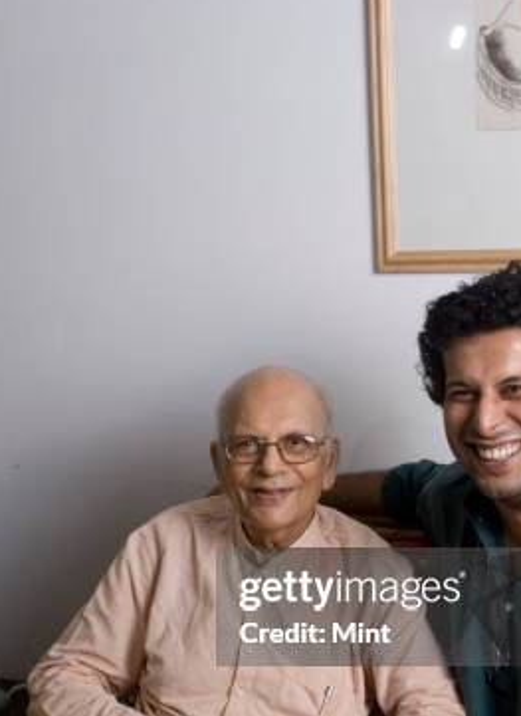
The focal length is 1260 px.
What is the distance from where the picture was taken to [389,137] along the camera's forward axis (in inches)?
88.4

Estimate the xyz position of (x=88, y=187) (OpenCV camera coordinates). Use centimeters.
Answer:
(-34, -34, 253)

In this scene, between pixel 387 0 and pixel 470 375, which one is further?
pixel 387 0

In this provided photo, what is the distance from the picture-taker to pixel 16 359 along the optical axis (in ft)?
8.72

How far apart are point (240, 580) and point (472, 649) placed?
1.27 ft

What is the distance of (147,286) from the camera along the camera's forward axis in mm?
2503

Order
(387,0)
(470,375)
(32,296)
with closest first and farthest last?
(470,375)
(387,0)
(32,296)

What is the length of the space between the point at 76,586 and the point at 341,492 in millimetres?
751

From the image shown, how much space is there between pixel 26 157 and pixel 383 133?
0.77m

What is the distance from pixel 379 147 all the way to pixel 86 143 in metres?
0.62

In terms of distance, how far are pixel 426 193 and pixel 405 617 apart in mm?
760

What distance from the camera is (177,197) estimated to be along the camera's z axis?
245 centimetres

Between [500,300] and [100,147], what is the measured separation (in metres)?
1.01

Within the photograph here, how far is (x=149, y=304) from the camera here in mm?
2508

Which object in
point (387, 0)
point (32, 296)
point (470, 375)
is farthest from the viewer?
point (32, 296)

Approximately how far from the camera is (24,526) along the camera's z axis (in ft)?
8.91

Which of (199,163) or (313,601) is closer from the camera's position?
(313,601)

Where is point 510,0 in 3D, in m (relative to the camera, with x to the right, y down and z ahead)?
(0.42, -0.60, 2.13)

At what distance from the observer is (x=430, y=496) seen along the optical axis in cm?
207

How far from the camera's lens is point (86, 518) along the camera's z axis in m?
2.65

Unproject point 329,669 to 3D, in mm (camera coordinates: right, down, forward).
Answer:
(108, 483, 1941)

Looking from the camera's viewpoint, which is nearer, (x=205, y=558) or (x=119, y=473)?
(x=205, y=558)

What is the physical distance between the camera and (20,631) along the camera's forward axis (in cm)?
276
